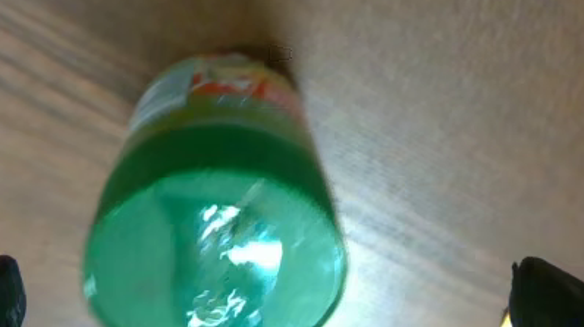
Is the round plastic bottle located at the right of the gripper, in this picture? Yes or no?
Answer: No
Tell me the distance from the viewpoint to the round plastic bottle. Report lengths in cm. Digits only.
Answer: 11.4
